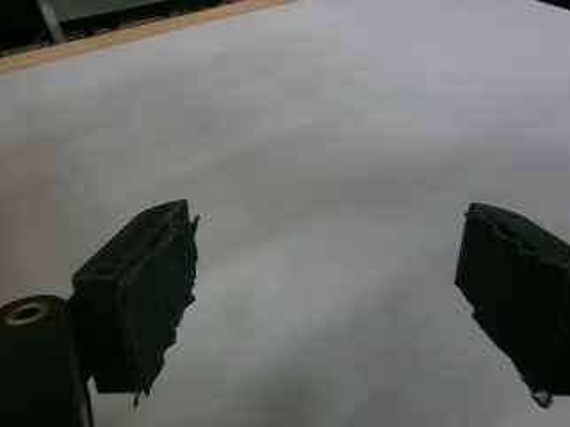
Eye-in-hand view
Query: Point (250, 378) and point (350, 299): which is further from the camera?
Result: Point (350, 299).
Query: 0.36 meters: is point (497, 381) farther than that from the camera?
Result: Nope.
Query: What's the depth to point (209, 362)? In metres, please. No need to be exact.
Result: Around 0.17 meters.
